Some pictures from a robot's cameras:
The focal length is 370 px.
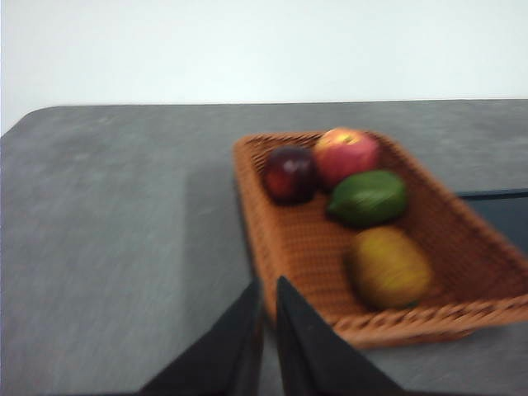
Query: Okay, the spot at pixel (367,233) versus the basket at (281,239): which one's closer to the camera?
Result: spot at pixel (367,233)
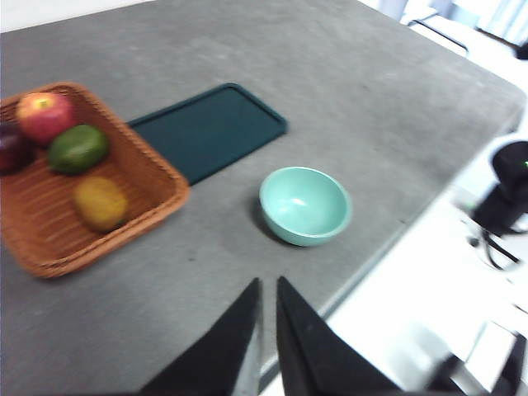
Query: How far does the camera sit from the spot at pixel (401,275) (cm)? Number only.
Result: 50.6
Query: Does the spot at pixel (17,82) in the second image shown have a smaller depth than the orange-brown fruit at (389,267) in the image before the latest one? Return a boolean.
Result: false
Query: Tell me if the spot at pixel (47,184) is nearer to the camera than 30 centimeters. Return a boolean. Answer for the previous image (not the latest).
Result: false
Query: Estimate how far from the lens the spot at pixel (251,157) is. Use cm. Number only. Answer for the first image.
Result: 43.4
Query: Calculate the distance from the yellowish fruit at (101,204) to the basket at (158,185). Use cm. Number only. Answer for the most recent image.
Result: 7.3
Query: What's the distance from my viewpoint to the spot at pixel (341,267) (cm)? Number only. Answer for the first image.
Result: 33.3
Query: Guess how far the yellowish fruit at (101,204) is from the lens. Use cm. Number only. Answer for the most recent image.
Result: 43.6
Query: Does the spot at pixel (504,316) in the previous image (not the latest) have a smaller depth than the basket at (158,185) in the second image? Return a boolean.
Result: true
